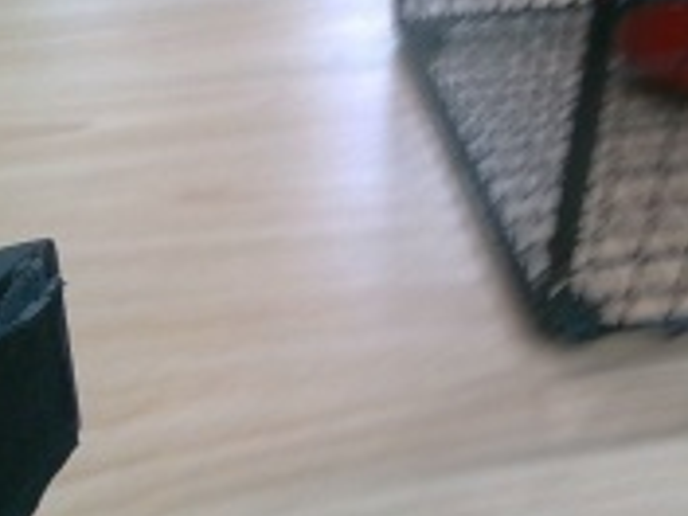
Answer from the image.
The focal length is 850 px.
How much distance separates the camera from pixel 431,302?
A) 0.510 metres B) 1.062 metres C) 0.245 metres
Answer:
C
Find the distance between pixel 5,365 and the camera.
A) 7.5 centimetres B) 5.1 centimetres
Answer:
A
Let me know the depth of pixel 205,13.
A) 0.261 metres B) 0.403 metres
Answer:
B
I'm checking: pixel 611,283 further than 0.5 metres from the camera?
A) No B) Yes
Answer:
A
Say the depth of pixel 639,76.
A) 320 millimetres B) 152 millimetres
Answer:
A
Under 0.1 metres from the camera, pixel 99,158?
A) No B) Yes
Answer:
A
